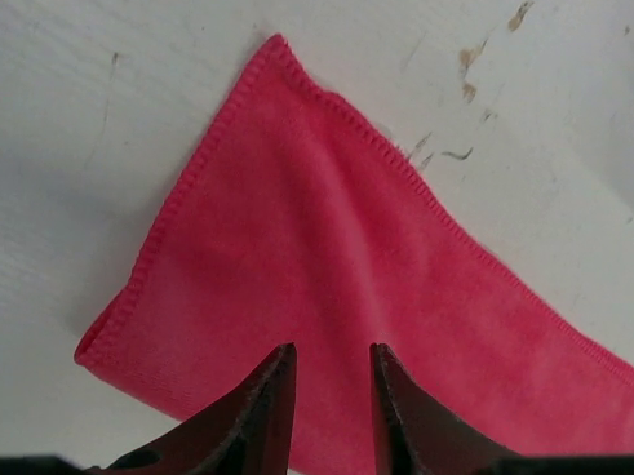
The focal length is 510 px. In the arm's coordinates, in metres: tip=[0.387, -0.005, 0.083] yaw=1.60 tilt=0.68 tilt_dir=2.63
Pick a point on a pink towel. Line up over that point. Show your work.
Pink towel: pixel (297, 230)
Spot straight below the gripper: (276, 282)
Offset right in the picture: about 0.010 m
Offset up in the picture: about 0.022 m
Picture right, in the arm's axes = (cos(yaw), sin(yaw)) = (cos(1.60), sin(1.60)) = (-0.029, 1.000)
Picture up, in the arm's axes = (-sin(yaw), cos(yaw)) = (-1.000, -0.029)
Move = offset right * picture right + offset up * picture up = 0.010 * (-0.029, 1.000) + 0.022 * (-1.000, -0.029) = (-0.022, 0.009) m
Target = tip + move = (0.387, -0.005) + (-0.022, 0.009) = (0.365, 0.004) m
Length of the move = sqrt((-0.022)^2 + 0.009^2) = 0.024 m
Lined up before moving (within 0.02 m)? 0.024 >= 0.02, so no
